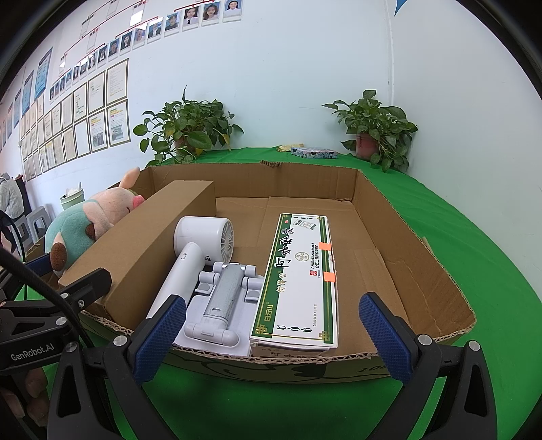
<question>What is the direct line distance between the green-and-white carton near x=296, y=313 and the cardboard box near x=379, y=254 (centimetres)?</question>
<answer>17.2 centimetres</answer>
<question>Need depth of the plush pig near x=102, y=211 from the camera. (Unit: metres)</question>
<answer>0.196 metres</answer>
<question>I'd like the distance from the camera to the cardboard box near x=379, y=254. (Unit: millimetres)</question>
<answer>256 millimetres</answer>
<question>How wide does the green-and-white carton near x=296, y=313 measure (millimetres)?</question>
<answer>59 millimetres</answer>
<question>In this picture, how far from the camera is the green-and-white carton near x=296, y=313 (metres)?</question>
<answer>0.144 metres</answer>
